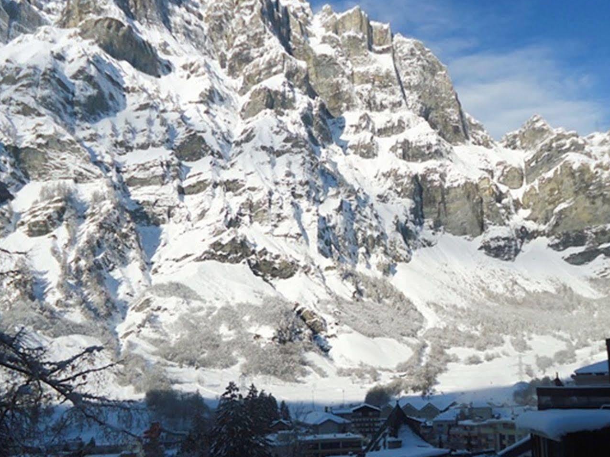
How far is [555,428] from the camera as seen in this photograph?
11467mm

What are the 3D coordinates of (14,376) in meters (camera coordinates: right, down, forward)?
(-2.48, 1.29, 5.46)

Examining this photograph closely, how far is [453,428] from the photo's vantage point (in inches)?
3028

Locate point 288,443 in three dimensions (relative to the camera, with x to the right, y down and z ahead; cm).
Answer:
(-155, 2109, 5875)

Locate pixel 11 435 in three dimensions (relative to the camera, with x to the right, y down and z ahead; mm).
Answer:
(-2548, 1824, 5514)

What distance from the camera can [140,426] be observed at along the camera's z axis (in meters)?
5.28

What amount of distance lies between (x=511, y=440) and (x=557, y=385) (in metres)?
55.3

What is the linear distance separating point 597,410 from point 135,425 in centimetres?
986

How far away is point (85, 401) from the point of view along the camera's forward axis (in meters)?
4.91

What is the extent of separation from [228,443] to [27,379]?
46.6 m

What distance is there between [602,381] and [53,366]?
2844cm

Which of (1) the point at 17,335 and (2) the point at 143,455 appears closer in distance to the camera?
(1) the point at 17,335

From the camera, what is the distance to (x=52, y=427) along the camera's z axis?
5.33 meters

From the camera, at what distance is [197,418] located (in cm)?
7351

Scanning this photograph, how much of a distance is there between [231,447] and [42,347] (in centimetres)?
4605

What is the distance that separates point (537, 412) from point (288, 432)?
58696 millimetres

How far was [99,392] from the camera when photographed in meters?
5.22

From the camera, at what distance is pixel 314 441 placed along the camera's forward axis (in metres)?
66.7

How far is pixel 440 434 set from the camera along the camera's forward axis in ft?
251

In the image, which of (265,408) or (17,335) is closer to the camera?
(17,335)
